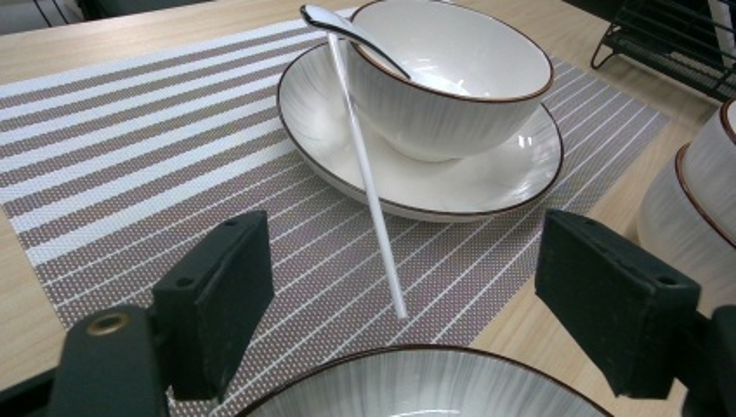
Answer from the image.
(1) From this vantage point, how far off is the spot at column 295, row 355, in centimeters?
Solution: It's roughly 15.9 centimeters from the lens.
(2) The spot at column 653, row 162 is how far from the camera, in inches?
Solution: It's 11.7 inches away.
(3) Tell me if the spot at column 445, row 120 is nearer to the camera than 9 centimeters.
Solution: Nope.
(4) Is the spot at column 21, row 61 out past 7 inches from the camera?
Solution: Yep.
